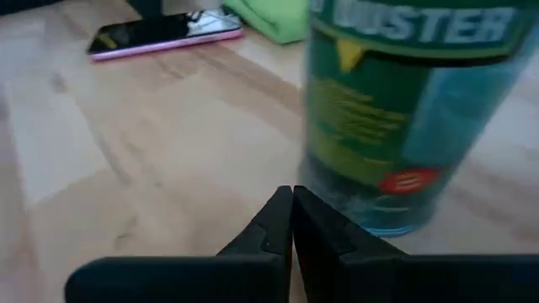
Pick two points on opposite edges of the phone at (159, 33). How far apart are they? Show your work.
Actual span ≈ 15.3 cm
Endpoints: (89, 45), (239, 20)
Span in pixels = sqrt((239 - 89)^2 + (45 - 20)^2) = 152 px
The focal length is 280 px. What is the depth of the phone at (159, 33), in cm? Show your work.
Distance = focal length * actual span / span in pixels = 280 * 15.3 / 152 = 28.2 cm
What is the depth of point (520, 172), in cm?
13.6
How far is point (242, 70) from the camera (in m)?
0.229
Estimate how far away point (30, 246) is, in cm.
12.8
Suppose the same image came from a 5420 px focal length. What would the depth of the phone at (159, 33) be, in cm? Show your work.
Distance = focal length * actual span / span in pixels = 5420 * 15.3 / 152 = 545.6 cm
